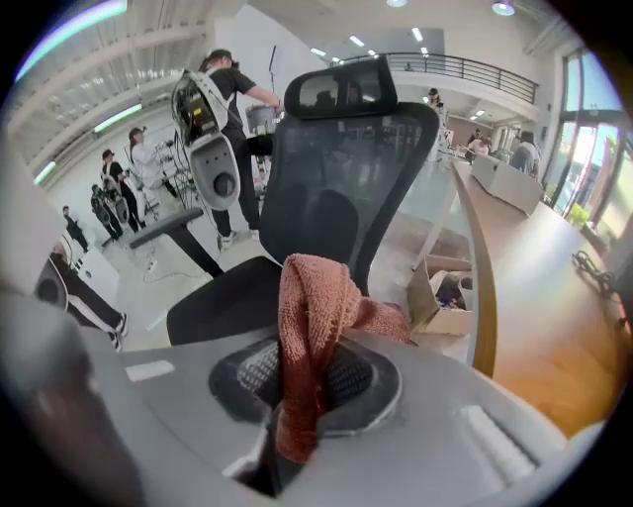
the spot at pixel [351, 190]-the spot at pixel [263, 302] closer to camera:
the spot at pixel [351, 190]
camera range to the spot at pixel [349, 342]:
8.0 cm
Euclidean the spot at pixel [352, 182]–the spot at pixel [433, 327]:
93.2 cm
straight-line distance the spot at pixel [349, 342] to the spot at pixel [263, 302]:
44.8 cm
